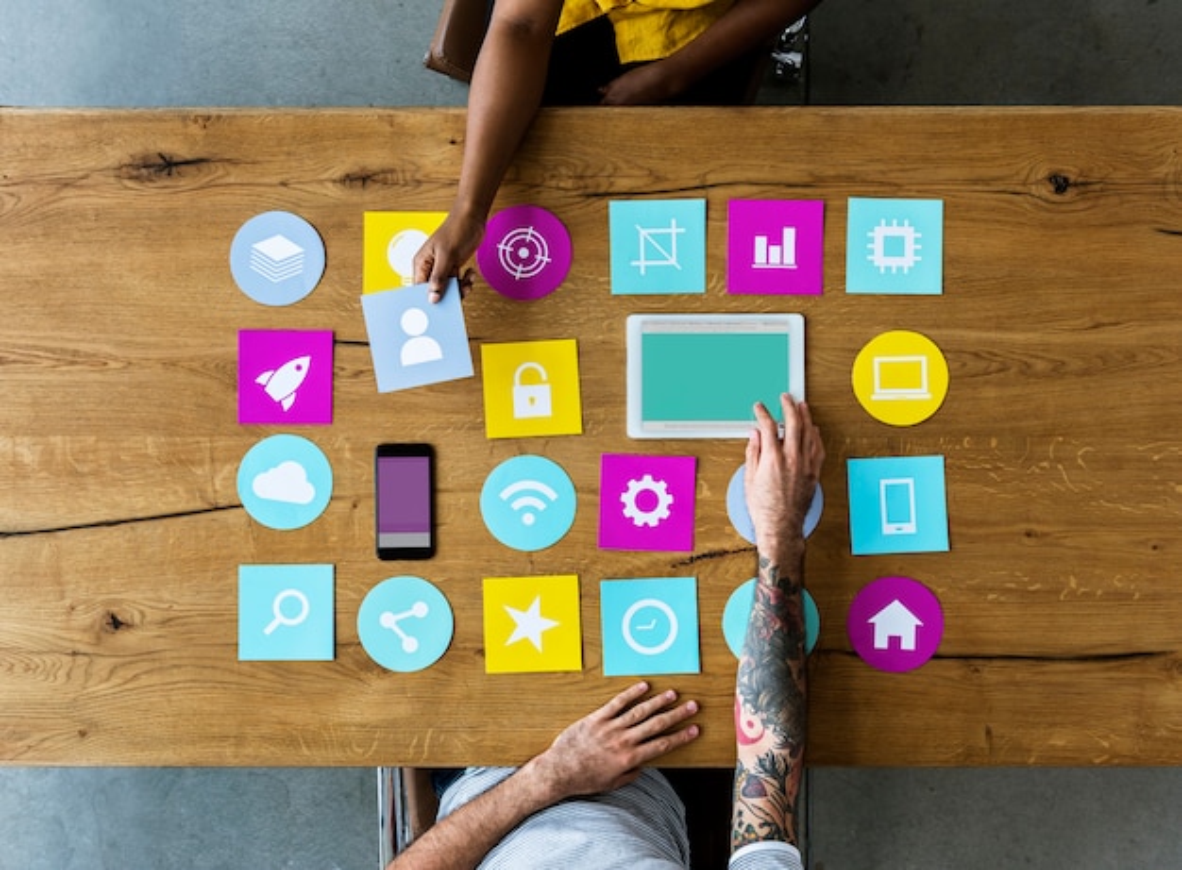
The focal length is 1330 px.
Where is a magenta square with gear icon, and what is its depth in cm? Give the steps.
Pixel: (646, 502)
Opposite edges: (599, 482), (692, 521)
Size in the image = √((692 - 599)² + (521 - 482)²) = 101 px
Physical size ≈ 11.9 cm
Depth = focal length × physical size / size in the image = 1330 × 11.9 / 101 = 156.7 cm
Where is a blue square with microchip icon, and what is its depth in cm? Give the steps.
Pixel: (895, 248)
Opposite edges: (846, 234), (943, 259)
Size in the image = √((943 - 846)² + (259 - 234)²) = 100 px
Physical size ≈ 11.7 cm
Depth = focal length × physical size / size in the image = 1330 × 11.7 / 100 = 155.6 cm
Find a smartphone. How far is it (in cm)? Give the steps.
Pixel: (405, 501)
Opposite edges: (403, 444), (405, 557)
Size in the image = √((405 - 403)² + (557 - 444)²) = 113 px
Physical size ≈ 13.4 cm
Depth = focal length × physical size / size in the image = 1330 × 13.4 / 113 = 157.7 cm
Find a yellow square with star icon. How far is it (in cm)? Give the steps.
Pixel: (533, 625)
Opposite edges: (484, 597), (582, 653)
Size in the image = √((582 - 484)² + (653 - 597)²) = 113 px
Physical size ≈ 13.5 cm
Depth = focal length × physical size / size in the image = 1330 × 13.5 / 113 = 158.9 cm
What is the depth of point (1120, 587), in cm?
157.8
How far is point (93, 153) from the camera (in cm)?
158.0
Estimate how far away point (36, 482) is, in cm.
159.7
